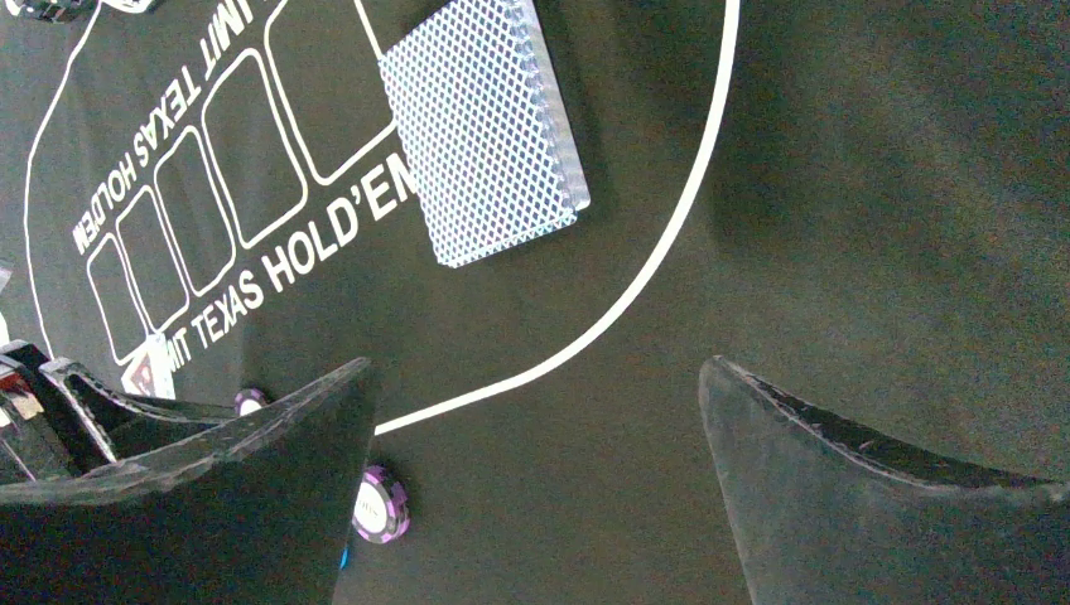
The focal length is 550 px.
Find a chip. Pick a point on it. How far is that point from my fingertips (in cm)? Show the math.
Where the fingertips would meet: pixel (536, 368), depth ≈ 14.9 cm
Chip: pixel (380, 511), depth ≈ 27.5 cm
Forward = object depth - fingertip depth = 27.5 - 14.9 = 12.6 cm
Right of the fingertips ≈ -8.0 cm
Down from the fingertips ≈ 8.8 cm
Total distance = √(forward² + right² + down²) = √(12.6² + (-8.0)² + 8.8²) = 17.3 cm
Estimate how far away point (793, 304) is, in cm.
16.6
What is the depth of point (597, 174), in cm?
19.4
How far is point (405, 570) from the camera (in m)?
0.288
